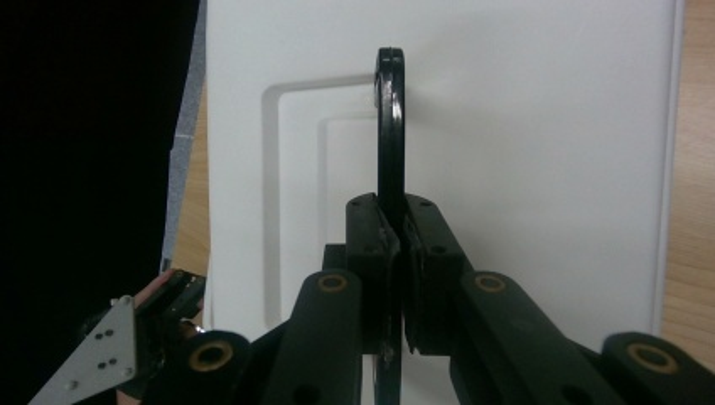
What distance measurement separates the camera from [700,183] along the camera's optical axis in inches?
9.32

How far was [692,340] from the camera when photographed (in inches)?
9.38

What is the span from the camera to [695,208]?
0.780ft

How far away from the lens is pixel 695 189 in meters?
0.238

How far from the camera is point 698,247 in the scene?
23.7cm

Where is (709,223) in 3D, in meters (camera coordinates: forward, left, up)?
(0.234, -0.227, -0.014)

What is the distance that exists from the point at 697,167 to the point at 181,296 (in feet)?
1.329

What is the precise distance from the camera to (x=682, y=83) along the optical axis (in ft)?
0.792

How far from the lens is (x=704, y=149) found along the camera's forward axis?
0.774 feet

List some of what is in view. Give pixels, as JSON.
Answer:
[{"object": "black lid handle", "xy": [390, 127]}]

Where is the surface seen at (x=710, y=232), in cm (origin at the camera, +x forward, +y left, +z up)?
(23.4, -22.7, -1.9)

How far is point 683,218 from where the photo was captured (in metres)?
0.240
